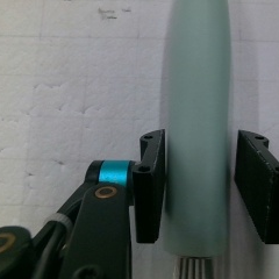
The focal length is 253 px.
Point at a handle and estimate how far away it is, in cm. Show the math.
Pixel: (196, 127)
Edge pixels: (167, 127), (228, 128)
Apparent size = sqrt((228 - 167)^2 + (128 - 127)^2) = 61 px
Actual size: about 2.1 cm
Depth = focal length * actual size / apparent size = 253 * 2.1 / 61 = 8.7 cm
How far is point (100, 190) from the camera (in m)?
0.067
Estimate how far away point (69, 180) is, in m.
0.107
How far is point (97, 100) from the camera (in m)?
0.112
